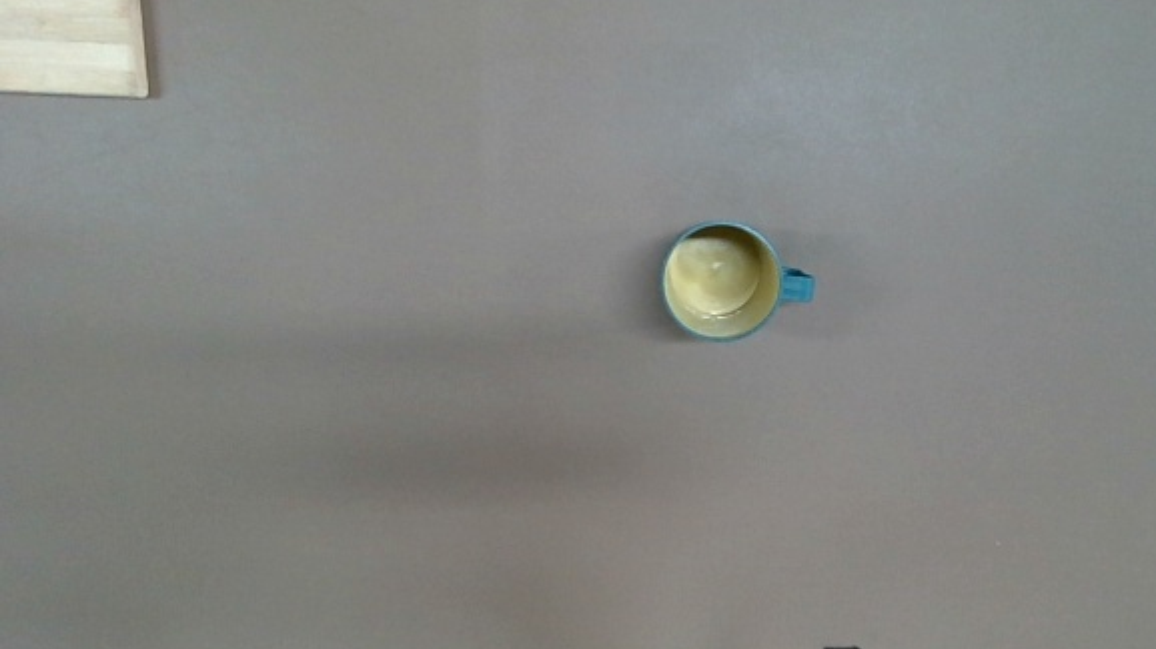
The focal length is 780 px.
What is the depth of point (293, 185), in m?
0.612
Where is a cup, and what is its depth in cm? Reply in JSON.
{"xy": [728, 279], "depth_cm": 61.2}
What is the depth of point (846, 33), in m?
0.568
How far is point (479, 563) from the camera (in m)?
0.680
